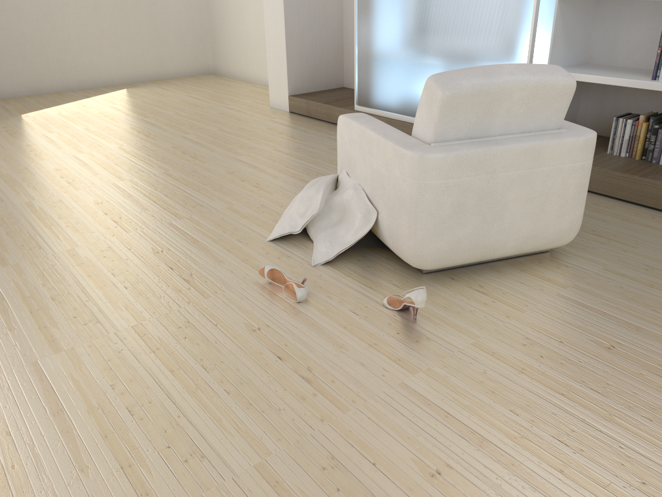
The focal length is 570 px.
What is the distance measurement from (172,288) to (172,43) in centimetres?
627

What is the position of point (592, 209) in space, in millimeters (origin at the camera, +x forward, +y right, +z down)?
(3193, 1456, -218)

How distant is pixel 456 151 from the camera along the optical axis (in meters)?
2.22

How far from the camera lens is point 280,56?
5.57m

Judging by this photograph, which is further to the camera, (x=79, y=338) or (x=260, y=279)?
(x=260, y=279)

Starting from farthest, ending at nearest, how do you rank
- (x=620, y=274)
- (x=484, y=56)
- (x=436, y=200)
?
(x=484, y=56)
(x=620, y=274)
(x=436, y=200)

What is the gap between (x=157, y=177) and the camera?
3.88 m

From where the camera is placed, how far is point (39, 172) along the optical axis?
13.3 ft

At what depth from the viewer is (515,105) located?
2.32 meters

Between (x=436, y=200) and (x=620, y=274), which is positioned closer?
(x=436, y=200)

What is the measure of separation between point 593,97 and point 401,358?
9.58 ft

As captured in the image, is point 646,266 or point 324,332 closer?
point 324,332

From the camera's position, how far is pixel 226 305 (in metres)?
2.33

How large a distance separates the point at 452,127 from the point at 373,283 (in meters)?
0.72

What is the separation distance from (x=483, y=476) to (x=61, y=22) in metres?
7.30

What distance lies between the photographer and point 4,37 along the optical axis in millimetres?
6583

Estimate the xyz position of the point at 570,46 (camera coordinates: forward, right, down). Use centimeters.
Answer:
(376, 157, -132)

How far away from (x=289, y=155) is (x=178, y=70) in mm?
4449

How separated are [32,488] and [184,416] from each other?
429 mm

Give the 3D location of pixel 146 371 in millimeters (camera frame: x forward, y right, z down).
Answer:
(1942, -625, 415)

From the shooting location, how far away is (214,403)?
1.79m

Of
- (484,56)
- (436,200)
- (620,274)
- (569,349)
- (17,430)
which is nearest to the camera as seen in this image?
(17,430)

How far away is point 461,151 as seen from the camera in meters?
2.22
